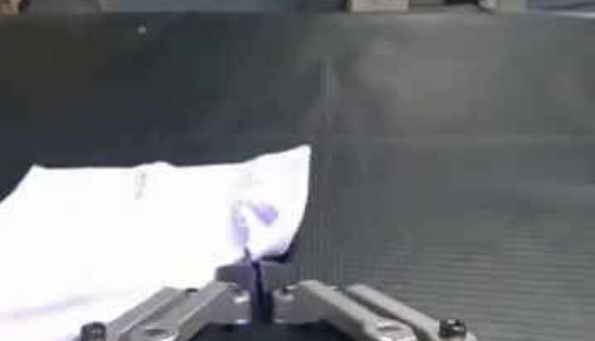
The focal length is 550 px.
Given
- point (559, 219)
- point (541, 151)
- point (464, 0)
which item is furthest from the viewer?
point (464, 0)

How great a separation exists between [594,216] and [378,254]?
9.2 cm

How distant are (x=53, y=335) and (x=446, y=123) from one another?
213 millimetres

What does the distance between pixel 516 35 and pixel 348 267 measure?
0.195 metres

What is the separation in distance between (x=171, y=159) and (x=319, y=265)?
9.6 centimetres

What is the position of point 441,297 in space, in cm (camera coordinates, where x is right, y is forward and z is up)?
(5.4, 22.1, -4.8)

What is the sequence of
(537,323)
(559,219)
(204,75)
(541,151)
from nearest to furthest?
(537,323), (559,219), (541,151), (204,75)

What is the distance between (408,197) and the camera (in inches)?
10.09

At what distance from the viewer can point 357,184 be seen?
0.863ft

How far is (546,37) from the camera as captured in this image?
33.7 cm

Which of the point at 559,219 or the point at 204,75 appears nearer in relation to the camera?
the point at 559,219

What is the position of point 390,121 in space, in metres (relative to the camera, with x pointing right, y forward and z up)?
(0.047, 0.293, 0.026)

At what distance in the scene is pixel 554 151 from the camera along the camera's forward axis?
0.893 feet

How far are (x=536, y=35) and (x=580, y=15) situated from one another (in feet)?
0.117

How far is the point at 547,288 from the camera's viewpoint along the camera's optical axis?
223mm

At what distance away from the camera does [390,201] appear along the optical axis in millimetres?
256

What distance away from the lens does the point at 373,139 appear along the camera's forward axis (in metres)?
0.283

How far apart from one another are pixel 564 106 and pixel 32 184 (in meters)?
0.274

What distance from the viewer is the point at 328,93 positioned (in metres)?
0.311

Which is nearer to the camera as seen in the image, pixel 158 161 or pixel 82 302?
pixel 82 302

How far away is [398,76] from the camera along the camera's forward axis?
31.8 cm

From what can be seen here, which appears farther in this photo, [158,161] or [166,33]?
[166,33]

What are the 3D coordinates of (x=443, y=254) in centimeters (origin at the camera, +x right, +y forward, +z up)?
(5.9, 23.5, -3.4)
